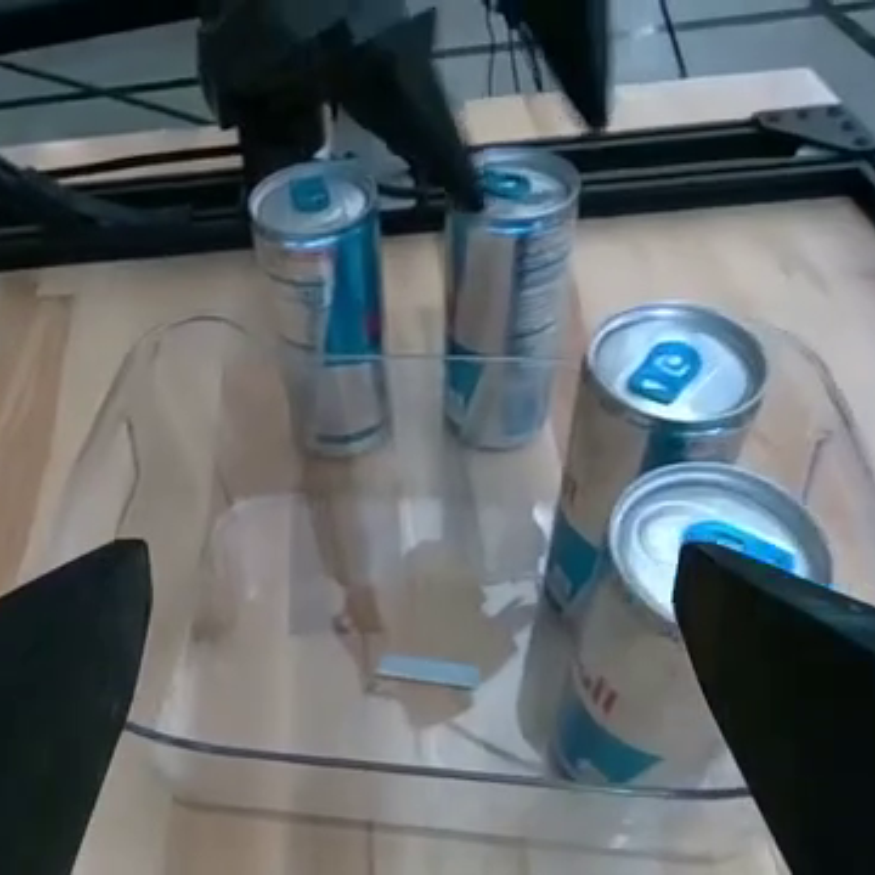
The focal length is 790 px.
Prompt: Can you confirm the soda can at 638,737 lies to the right of the end effector? Reply YES or NO.
Response: YES

Prompt: How do I reposition the tool tip sideways and up or down so it's aimed at the silver-blue can at 509,241? Answer in a sentence.
Response: Shift 0.055 m right and 0.020 m up.

Prompt: Along the approach direction, how far is the silver-blue can at 509,241 past the fingertips? Tell me briefly.
Response: 0.220 m or so.

Prompt: After a 0.06 m push forward along its pointing axis, is the end effector still shy of the soda can at 638,737? Reply YES or NO.
Response: YES

